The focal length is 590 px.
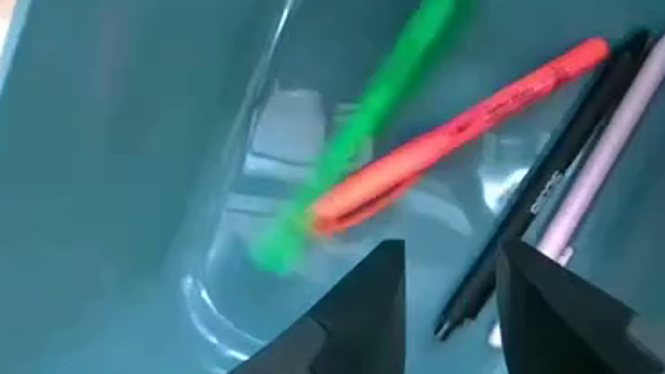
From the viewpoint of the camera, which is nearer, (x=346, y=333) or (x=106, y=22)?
(x=346, y=333)

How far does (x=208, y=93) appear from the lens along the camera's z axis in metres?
0.224

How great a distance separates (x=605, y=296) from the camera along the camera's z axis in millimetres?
78

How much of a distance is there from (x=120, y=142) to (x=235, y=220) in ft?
0.274

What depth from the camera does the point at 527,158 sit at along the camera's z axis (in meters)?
0.234

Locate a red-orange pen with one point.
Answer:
(466, 133)

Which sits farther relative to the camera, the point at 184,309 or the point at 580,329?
the point at 184,309

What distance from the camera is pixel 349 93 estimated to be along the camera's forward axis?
0.238 m

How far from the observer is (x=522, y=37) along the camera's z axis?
0.225m

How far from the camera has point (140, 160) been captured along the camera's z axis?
7.77 inches

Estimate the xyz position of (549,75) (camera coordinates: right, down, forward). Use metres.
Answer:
(0.084, -0.043, 0.219)

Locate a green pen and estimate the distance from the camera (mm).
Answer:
(375, 124), 237 mm

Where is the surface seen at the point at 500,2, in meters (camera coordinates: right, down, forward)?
(0.066, -0.073, 0.223)

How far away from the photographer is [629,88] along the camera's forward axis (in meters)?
0.220

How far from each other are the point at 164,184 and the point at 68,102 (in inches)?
3.00

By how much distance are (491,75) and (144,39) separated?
131mm

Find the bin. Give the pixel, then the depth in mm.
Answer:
[137, 108], 180 mm

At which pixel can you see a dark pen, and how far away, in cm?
(547, 169), 22.8 cm

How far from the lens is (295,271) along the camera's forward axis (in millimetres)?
257

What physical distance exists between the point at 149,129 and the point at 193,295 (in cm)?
9.5

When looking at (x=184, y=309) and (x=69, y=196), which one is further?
(x=184, y=309)
